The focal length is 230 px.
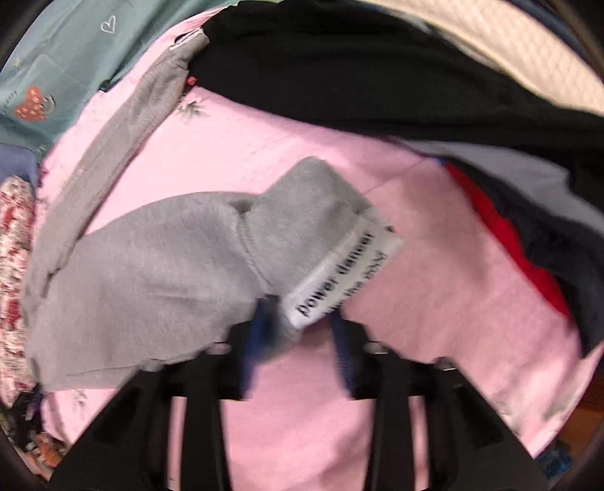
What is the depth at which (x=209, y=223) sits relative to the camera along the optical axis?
16.0 cm

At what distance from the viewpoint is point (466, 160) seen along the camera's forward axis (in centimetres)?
11.6

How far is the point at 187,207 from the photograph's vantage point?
6.90 inches

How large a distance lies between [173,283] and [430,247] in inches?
7.63

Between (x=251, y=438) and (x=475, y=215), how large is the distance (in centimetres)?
23.2

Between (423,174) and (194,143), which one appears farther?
(194,143)

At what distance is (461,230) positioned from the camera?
136 millimetres

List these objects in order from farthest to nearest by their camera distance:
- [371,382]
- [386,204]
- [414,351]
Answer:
[386,204]
[414,351]
[371,382]

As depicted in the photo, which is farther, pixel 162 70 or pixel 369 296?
pixel 162 70

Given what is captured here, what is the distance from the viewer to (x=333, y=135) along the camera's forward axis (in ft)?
0.61

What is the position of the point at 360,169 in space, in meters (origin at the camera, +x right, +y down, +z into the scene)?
(0.048, -0.061, 0.170)

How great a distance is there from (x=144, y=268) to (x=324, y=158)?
0.603 ft

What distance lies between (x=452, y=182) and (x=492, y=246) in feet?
0.19

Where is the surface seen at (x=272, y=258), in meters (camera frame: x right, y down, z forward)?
(-0.015, 0.006, 0.129)

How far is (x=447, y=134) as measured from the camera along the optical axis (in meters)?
0.12

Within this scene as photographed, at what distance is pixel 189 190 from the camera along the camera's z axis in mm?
203

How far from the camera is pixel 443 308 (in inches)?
4.66
